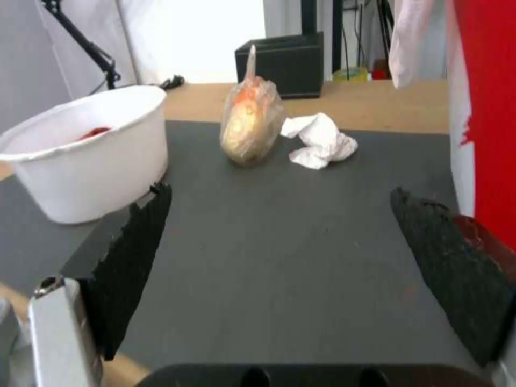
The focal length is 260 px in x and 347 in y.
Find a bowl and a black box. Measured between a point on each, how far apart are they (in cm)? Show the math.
Bowl: at (79, 180), depth ≈ 31.6 cm
Black box: at (289, 61), depth ≈ 59.2 cm
Gap across the image ≈ 35.9 cm
Depth gap = 59.2 − 31.6 = 27.6 cm
Distance = √(gap across the image² + depth gap²) = √(35.9² + 27.6²) = 45.3 cm
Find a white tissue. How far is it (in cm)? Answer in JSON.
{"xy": [327, 143], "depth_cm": 36.7}
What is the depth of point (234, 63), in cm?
84.0
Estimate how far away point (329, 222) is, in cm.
29.7
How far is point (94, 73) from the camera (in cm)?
106.1
